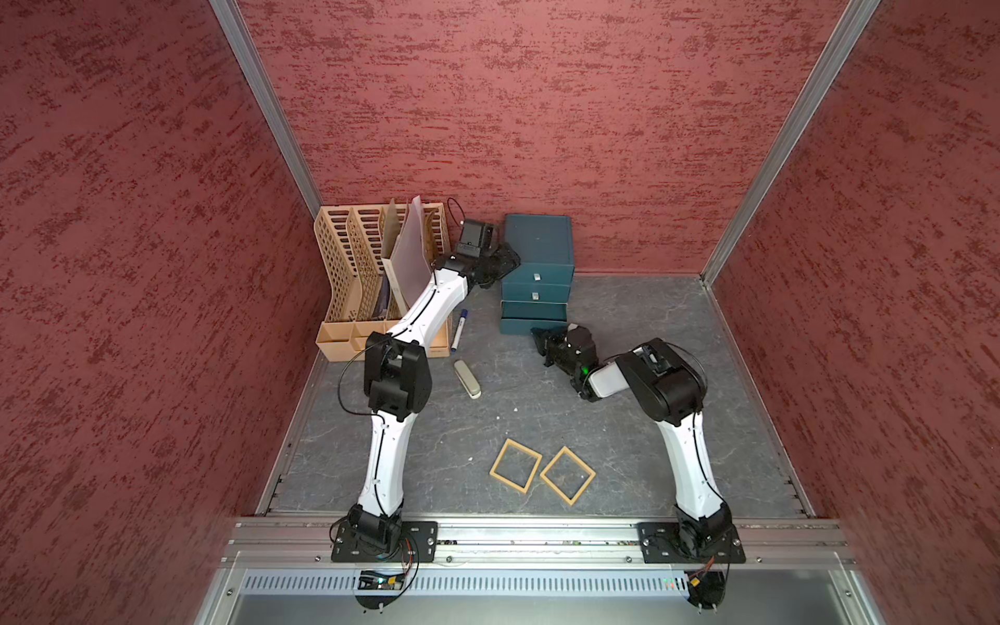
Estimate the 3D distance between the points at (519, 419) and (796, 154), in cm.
92.1
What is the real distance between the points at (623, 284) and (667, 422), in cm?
66.6
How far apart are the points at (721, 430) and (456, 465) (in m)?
0.639
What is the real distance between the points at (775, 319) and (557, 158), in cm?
69.2
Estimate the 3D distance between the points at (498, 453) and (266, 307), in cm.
63.3
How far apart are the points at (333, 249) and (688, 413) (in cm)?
97.9
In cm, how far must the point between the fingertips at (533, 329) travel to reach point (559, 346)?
12.5
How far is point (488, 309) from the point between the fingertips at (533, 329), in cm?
16.9
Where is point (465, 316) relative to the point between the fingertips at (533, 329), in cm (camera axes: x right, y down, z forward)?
-19.6, -3.4, 6.9
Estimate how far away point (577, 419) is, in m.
0.925
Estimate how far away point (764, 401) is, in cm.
101.3
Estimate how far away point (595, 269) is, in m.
1.260
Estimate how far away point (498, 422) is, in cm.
92.0
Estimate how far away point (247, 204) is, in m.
0.800
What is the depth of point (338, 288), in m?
1.095
